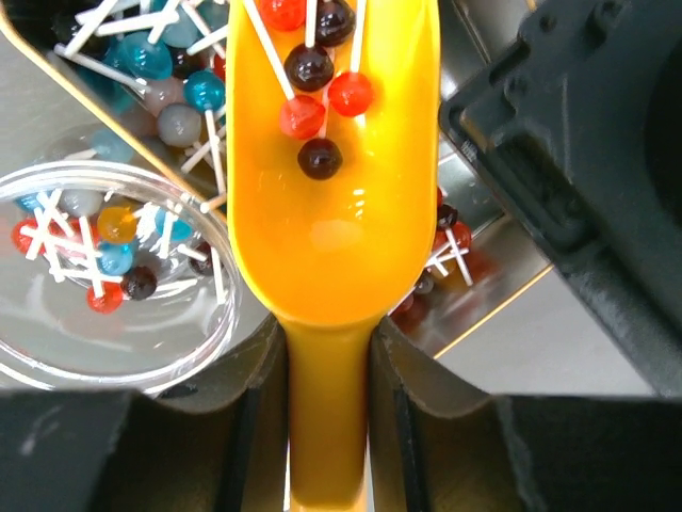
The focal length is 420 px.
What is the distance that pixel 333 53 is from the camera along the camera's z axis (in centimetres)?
13.0

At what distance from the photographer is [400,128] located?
0.417ft

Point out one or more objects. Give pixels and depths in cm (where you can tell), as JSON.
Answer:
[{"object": "clear cup", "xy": [160, 365]}, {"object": "orange scoop", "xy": [333, 213], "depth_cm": 13.6}]

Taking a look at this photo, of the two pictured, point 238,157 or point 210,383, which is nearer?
point 210,383

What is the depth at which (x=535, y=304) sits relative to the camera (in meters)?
0.260

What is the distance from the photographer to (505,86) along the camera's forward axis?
86 millimetres

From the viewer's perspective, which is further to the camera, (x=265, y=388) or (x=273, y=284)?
(x=273, y=284)

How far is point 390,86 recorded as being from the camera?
128 millimetres

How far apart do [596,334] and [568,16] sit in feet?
0.886

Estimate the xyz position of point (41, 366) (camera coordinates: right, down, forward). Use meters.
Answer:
(-0.139, 0.049, 0.191)

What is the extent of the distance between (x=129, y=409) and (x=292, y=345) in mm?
83

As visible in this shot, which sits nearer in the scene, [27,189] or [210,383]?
[210,383]

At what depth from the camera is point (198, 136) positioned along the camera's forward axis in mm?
158

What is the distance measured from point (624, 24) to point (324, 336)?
0.092m

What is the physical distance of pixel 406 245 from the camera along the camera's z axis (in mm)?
124

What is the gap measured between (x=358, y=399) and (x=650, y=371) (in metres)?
0.073

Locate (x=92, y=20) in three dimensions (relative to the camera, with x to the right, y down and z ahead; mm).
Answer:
(-74, -71, 123)

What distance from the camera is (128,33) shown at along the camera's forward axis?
136mm
